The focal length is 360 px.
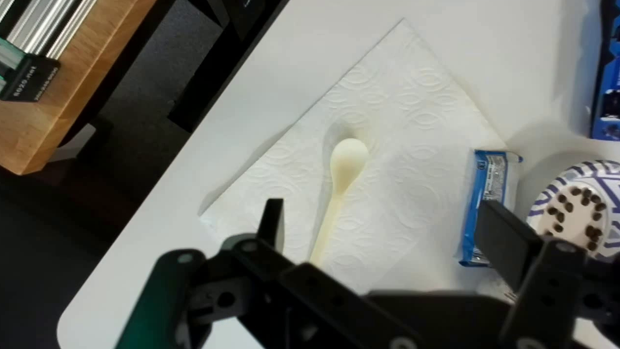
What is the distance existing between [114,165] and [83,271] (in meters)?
0.502

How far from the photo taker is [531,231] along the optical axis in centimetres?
12.9

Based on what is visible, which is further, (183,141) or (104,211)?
(183,141)

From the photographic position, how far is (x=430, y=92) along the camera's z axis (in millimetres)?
358

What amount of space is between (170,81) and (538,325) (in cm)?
109.6

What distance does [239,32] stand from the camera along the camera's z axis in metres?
0.700

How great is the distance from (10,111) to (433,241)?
409 millimetres

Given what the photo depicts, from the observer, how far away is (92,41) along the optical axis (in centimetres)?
28.9

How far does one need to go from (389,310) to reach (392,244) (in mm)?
303

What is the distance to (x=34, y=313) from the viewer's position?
0.633m

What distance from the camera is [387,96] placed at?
354 millimetres

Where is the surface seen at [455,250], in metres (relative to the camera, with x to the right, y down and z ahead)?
(0.158, 0.083, 0.387)

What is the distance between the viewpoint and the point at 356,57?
0.346 m

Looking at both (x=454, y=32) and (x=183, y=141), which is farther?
(x=183, y=141)

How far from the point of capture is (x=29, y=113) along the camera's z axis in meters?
0.298

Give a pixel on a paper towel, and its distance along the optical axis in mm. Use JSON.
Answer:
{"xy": [412, 159], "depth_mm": 367}

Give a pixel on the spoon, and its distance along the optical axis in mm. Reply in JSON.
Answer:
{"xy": [350, 158], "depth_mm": 355}

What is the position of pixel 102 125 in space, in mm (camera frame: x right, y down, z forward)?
(-575, -135, 999)

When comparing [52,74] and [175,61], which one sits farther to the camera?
[175,61]
